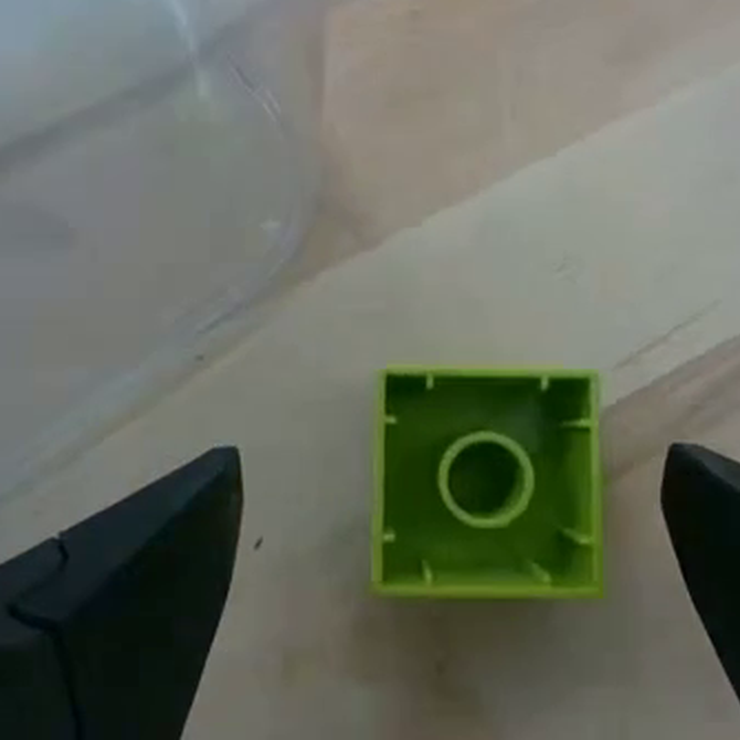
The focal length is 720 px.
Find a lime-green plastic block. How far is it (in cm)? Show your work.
Position in the image: (487, 515)
Edges: (488, 372), (488, 597)
Size in the image = 597 - 372 = 225 px
Actual size ≈ 3.1 cm
Depth = focal length × actual size / size in the image = 720 × 3.1 / 225 = 9.9 cm
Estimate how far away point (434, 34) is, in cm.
13.1
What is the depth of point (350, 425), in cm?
12.2
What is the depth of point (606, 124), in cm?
12.9
